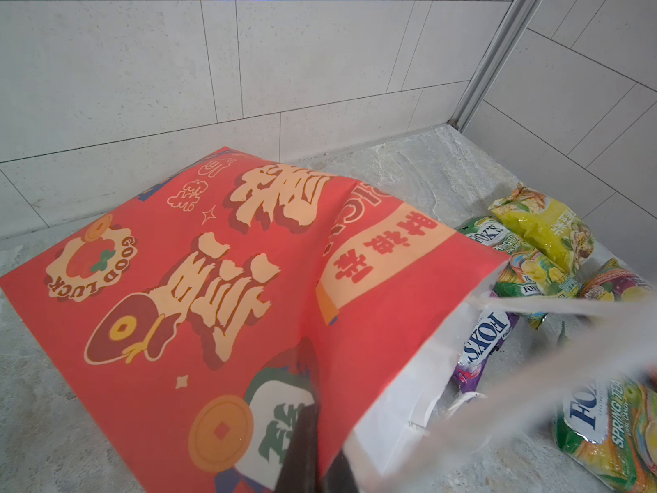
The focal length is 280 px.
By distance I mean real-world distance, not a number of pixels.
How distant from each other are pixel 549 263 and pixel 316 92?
416 millimetres

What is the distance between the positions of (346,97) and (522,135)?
16.86 inches

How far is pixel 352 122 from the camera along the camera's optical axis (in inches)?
20.04

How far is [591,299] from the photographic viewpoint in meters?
0.388

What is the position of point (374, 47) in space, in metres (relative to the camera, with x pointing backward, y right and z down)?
(-0.431, 0.069, -0.283)

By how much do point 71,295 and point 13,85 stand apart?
255mm

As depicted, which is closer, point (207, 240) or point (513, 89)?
point (207, 240)

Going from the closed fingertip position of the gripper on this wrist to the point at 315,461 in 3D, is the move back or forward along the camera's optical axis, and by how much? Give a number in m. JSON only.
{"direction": "back", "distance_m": 0.025}

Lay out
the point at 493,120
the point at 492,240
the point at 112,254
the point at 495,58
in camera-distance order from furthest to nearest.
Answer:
the point at 493,120, the point at 495,58, the point at 492,240, the point at 112,254

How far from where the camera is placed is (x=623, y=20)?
0.469 metres

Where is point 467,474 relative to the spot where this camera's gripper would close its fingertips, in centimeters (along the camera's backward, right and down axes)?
(-16.6, 13.5, 14.9)

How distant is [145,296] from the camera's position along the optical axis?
0.151 meters

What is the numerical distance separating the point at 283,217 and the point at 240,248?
0.102ft

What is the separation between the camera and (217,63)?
33.1 centimetres

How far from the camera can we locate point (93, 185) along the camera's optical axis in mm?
348

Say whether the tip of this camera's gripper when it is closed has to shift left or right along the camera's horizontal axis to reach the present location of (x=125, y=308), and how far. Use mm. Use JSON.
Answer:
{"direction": "left", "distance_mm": 109}

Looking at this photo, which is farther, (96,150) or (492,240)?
(492,240)

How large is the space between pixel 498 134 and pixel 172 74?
2.217 ft

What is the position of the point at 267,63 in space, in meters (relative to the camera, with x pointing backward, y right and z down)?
(-0.361, -0.081, -0.223)

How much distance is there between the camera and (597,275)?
430 mm

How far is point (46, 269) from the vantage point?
0.157 m

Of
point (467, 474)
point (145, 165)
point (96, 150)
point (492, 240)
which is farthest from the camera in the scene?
point (492, 240)

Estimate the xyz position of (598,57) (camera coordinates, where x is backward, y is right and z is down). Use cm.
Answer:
(-50.4, 46.1, -30.2)

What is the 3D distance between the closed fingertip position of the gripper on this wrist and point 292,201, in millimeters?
108

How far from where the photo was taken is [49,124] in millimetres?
287

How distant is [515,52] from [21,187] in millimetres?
852
